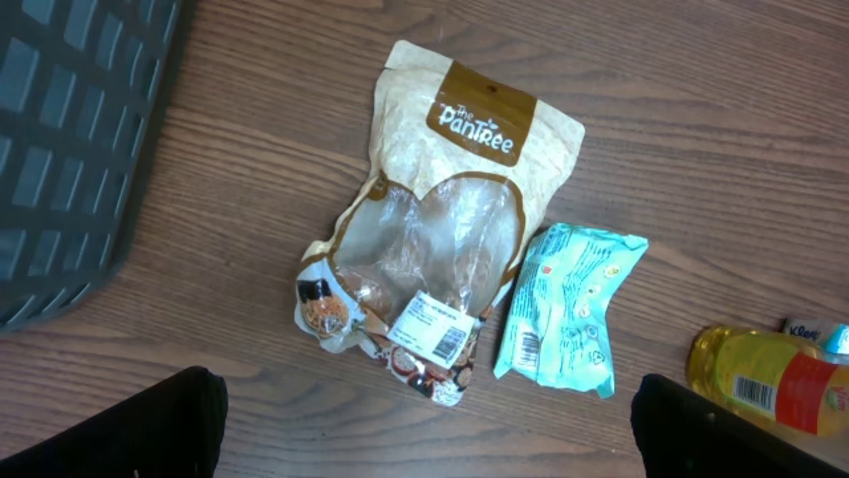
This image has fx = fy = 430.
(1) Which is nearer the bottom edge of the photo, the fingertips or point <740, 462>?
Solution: Point <740, 462>.
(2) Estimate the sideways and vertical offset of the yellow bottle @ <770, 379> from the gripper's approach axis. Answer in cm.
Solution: 21.7 cm right, 12.4 cm down.
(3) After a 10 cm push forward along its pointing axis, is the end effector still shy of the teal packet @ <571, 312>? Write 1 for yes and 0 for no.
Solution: 1
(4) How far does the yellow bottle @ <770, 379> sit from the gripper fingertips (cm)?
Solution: 28.2 cm.
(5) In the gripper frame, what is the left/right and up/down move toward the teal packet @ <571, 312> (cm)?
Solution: 10.1 cm right, 10.4 cm down.
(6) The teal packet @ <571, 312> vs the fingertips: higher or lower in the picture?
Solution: Higher.
